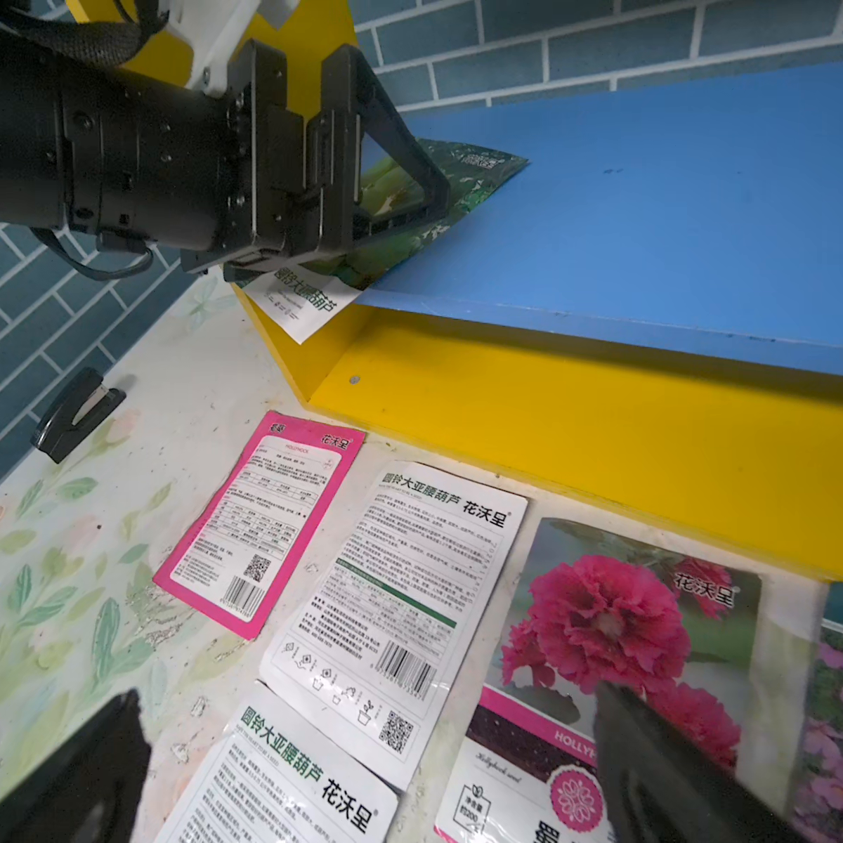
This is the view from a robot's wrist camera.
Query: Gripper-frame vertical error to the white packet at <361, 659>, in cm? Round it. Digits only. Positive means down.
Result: 16
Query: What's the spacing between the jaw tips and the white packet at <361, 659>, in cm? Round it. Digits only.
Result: 21
